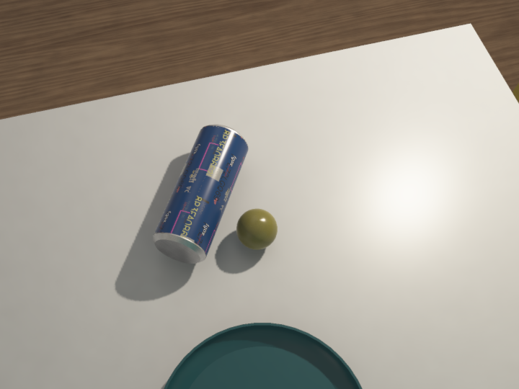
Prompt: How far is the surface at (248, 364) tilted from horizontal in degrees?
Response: about 0 degrees

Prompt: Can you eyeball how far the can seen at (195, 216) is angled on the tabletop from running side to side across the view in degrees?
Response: about 72 degrees

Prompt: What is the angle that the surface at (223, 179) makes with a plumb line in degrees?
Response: about 48 degrees

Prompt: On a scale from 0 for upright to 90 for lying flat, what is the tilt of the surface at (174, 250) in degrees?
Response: about 0 degrees

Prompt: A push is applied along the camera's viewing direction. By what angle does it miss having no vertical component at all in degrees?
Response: about 62 degrees

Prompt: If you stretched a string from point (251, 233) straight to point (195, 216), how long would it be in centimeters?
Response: about 6 centimeters

